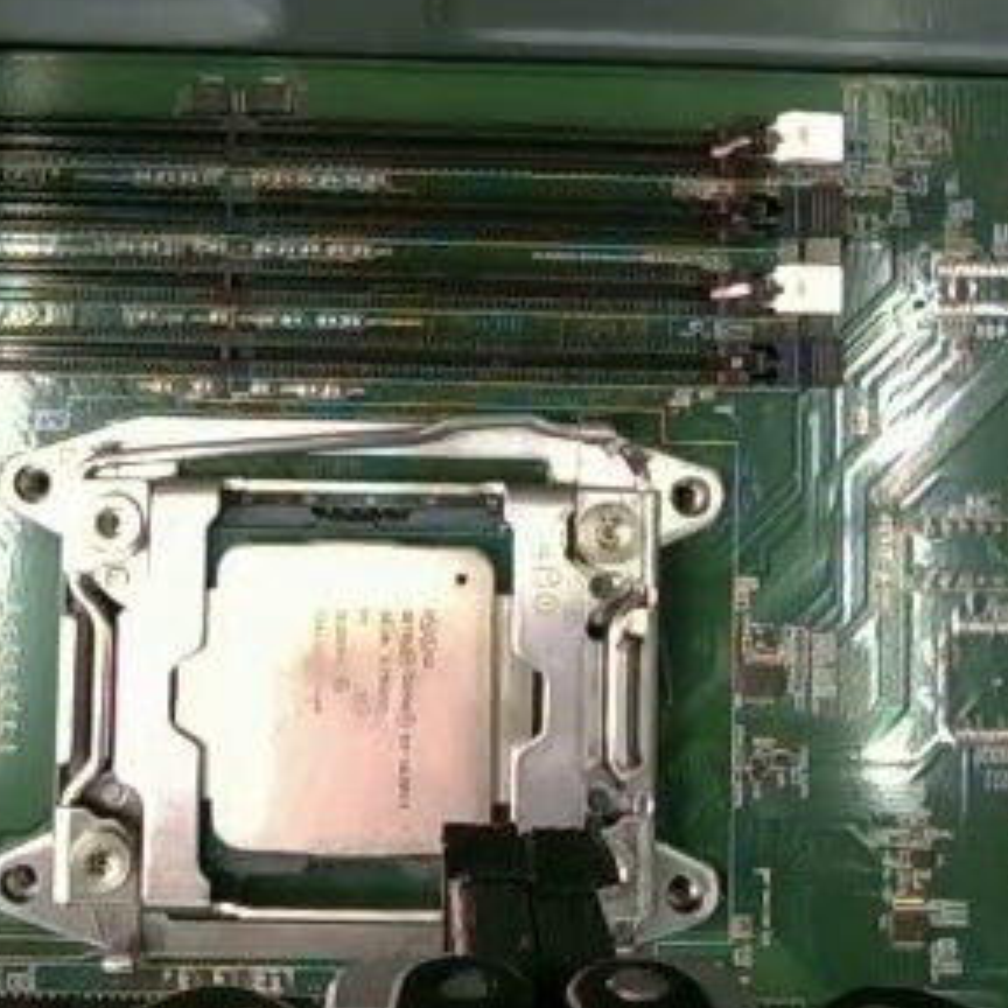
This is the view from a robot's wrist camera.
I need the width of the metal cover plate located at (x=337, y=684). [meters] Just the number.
0.043
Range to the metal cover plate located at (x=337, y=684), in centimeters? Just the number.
18.9
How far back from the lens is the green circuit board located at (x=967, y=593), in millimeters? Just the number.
200
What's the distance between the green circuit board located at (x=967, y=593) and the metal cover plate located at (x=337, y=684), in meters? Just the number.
0.092
